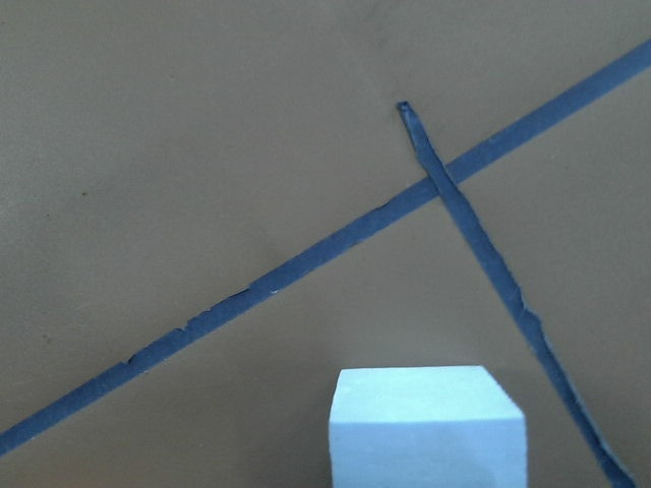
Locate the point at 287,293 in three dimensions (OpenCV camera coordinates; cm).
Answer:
(-1.7, 2.1, 21.3)

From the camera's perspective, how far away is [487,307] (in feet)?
0.67

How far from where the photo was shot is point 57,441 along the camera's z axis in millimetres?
225

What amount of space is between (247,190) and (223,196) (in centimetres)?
1.2

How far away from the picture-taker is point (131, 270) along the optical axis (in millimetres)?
220

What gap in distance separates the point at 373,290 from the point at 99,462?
0.15 meters

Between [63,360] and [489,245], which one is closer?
[489,245]

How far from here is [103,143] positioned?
220 millimetres

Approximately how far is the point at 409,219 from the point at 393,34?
81 mm

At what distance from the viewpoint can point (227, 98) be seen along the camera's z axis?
0.702ft

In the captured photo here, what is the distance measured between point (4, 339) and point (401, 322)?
18.9 cm

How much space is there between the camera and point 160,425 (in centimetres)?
22.0

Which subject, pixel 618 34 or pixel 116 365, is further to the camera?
pixel 116 365

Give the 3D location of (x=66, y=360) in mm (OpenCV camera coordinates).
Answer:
(-123, 54, 224)

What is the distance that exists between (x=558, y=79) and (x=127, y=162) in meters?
0.19

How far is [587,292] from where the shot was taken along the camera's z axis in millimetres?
200

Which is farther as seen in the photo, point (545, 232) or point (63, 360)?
point (63, 360)

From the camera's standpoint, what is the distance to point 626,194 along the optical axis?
0.20 metres

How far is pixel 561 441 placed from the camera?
20.1 cm

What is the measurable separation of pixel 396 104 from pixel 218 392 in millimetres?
152

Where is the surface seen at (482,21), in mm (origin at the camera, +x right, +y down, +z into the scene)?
(67, -96, 202)
